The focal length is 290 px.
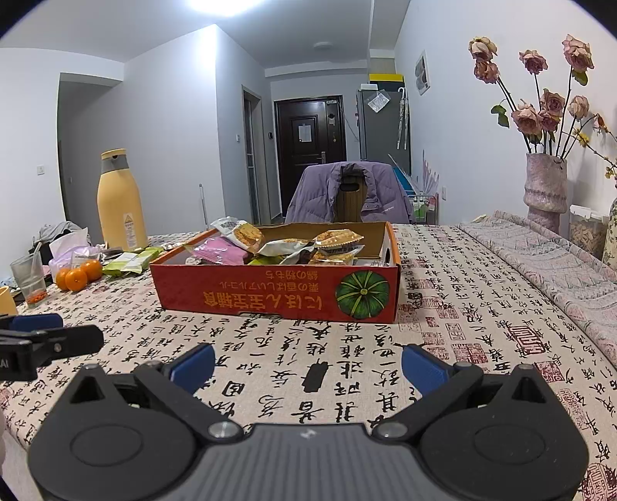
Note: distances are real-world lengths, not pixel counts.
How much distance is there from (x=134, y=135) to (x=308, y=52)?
271.3 centimetres

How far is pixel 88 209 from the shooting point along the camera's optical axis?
3011 mm

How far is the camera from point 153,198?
288.6 centimetres

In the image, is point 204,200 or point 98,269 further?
point 204,200

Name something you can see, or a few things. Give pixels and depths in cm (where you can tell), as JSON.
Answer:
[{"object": "glass", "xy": [29, 279]}, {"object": "red cardboard box", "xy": [278, 297], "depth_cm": 33.2}, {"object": "tall yellow bottle", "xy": [122, 200], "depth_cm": 65.1}]

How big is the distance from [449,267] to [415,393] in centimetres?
32.0

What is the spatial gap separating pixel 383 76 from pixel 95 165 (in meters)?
3.773

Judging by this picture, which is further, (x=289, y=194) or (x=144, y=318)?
(x=289, y=194)

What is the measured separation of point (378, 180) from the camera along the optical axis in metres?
1.252

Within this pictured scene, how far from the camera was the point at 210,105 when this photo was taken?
2.448 m

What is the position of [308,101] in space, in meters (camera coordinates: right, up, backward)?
(-0.014, 2.996, -4.197)

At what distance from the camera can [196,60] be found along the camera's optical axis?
2.243 m

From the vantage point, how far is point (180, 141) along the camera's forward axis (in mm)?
2611

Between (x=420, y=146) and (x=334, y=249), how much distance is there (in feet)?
8.418

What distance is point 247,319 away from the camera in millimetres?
348

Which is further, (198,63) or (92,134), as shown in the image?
(92,134)

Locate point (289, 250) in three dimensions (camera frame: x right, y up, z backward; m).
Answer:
(-0.028, 0.038, -0.386)

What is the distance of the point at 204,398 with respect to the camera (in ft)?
0.731
